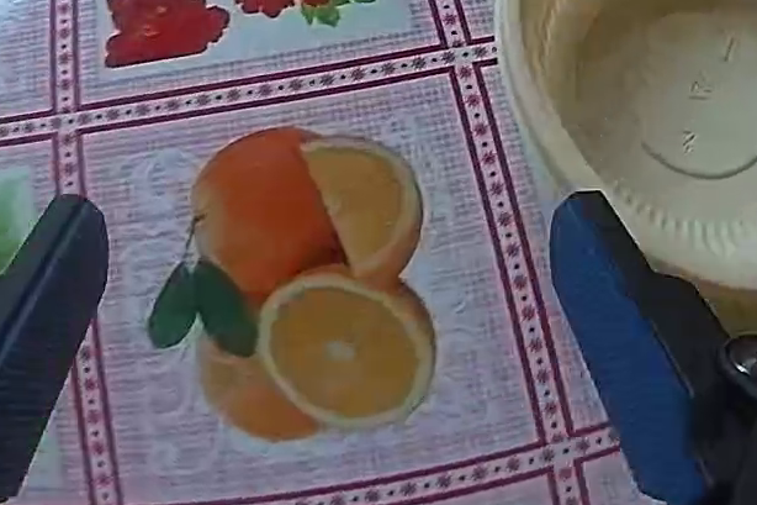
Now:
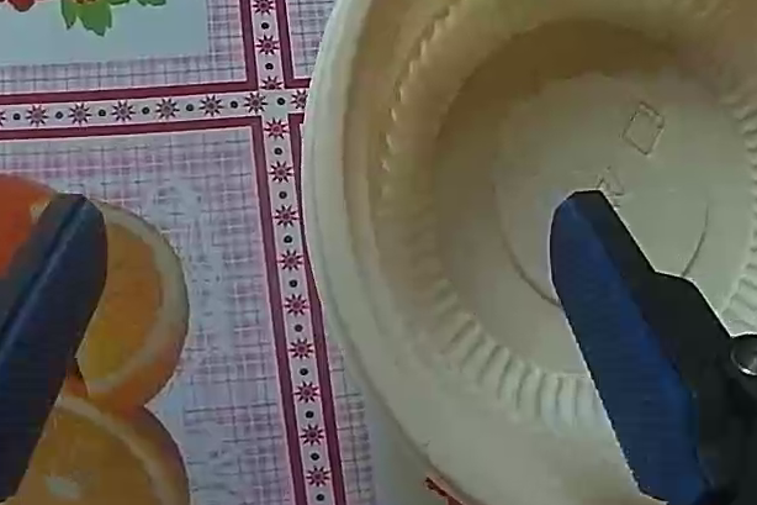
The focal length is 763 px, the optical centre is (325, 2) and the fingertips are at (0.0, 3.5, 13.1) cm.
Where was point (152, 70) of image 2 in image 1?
[373, 45]
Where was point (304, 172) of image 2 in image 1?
[490, 98]
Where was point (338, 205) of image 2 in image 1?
[516, 119]
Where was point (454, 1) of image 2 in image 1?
out of view
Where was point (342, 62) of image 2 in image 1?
[502, 24]
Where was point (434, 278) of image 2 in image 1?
[591, 161]
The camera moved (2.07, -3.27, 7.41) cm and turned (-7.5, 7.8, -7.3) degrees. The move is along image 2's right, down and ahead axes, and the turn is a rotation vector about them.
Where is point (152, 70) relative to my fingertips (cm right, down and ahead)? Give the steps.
Match in image 1: (373, 45)
Lens distortion: small
Corrected for the turn = (373, 45) rotated by (7.5, -7.8, 7.3) degrees = (270, -56)
Shift in y = -56 - 70 = -126 px
Pixels from centre = -56 - 2 = -58 px
Depth = (focal length * move down - pixels from centre * move ahead) / shift = (763 * (-3.27) - (-58) * 7.41) / (-126) = (-2495.01 - (-429.78)) / (-126) = -2065.23 / (-126) = 16.4 cm
Right of the camera = (x - centre x) * depth / focal length = (152 - 325) * 16.4 / 763 = -3.7 cm
Down from the camera = (y - centre y) * depth / focal length = (70 - 2) * 16.4 / 763 = 1.5 cm
Offset = (right, down, depth) - fingertips = (-3.7, 1.5, 16.4) - (0.0, 3.5, 13.1) = (-3.7, -2.0, 3.3) cm
Is that point where the fingertips would close? no
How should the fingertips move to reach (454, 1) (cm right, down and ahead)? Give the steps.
Match in image 1: out of view, so can't triangulate
Depth by eye ~ 16.0 cm
Right of the camera = (x - centre x) * depth / focal length = (454 - 325) * 16.0 / 763 = 2.7 cm
Down from the camera = (y - centre y) * depth / focal length = (1 - 2) * 16.0 / 763 = 0.0 cm
Offset = (right, down, depth) - fingertips = (2.7, 0.0, 16.0) - (0.0, 3.5, 13.1) = (2.7, -3.5, 2.9) cm
Is that point where the fingertips would close? no
